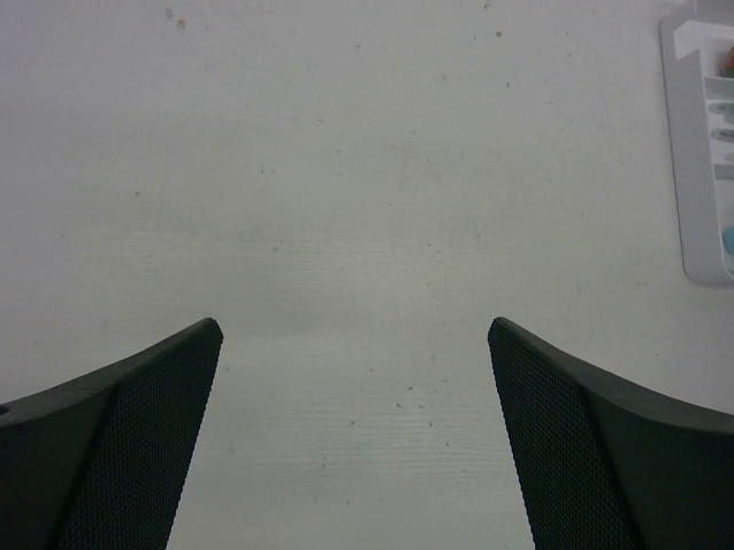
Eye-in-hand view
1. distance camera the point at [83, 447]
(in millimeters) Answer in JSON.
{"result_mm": 82}
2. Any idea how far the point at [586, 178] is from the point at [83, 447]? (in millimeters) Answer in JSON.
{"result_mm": 410}
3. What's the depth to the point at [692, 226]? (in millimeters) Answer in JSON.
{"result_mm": 393}
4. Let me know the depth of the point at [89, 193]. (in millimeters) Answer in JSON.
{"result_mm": 306}
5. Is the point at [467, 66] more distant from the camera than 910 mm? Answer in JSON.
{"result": false}
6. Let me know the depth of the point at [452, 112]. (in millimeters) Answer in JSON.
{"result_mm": 370}
